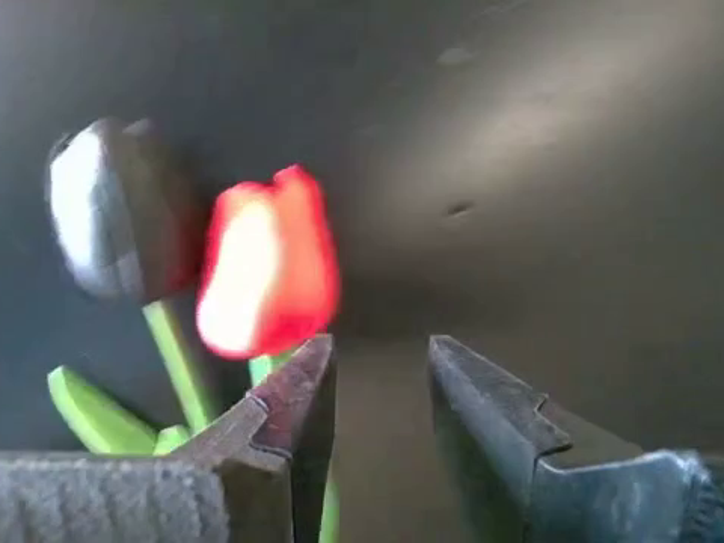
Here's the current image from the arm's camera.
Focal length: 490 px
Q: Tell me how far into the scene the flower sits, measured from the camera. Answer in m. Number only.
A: 0.100
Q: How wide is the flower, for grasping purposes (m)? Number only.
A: 0.030
